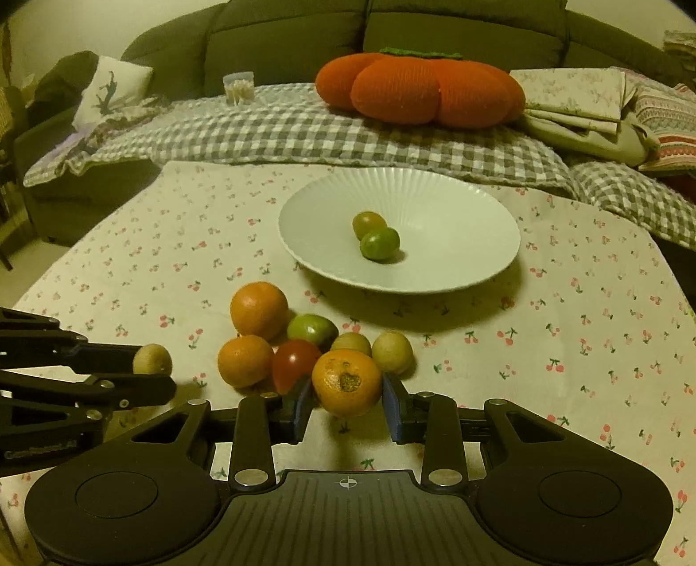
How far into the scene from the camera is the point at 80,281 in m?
0.293

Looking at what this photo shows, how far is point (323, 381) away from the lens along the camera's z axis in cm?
12.6

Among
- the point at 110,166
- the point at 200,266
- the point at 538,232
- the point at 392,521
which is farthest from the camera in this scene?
the point at 110,166

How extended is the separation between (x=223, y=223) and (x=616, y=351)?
0.415 m

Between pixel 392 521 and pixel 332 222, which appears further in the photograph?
pixel 332 222

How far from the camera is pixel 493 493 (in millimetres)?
47

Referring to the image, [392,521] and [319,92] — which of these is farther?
[319,92]

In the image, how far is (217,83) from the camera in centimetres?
95.4

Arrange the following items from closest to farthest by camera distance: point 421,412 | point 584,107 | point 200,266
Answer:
point 421,412 < point 200,266 < point 584,107

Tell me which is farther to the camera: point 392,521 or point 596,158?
point 596,158

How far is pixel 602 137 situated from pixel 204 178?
0.694m

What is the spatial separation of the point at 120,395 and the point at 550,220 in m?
0.445

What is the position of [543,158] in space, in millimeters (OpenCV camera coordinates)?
(298, -196, 418)

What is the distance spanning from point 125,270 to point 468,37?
3.150ft

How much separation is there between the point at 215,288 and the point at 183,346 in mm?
66

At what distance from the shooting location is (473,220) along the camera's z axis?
0.302 metres

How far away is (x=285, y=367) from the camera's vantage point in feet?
0.589

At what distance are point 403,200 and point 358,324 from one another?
0.546 feet

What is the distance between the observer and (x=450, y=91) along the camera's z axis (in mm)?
388

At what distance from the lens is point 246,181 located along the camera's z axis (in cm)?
44.7

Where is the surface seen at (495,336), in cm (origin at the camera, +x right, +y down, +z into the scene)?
(10.7, 3.8, 22.1)

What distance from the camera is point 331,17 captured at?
77.0cm

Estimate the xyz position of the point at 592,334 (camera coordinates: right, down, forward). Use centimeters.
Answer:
(20.3, 4.0, 21.6)
